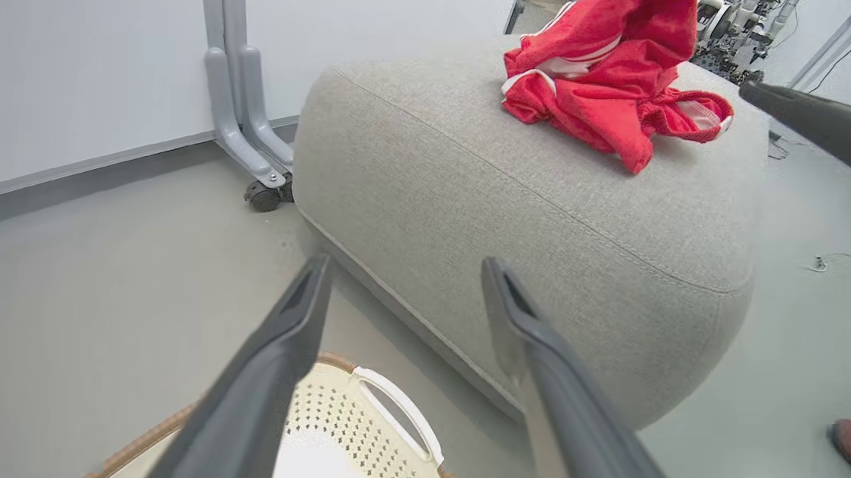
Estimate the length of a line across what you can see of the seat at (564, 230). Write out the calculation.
Real size ≈ 53.8 cm
Endpoints: (296, 201), (759, 252)
Size in the image = √((759 − 296)² + (252 − 201)²) = 466 px
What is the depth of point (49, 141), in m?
0.55
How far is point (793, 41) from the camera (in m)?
2.52
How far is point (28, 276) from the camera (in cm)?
51.8
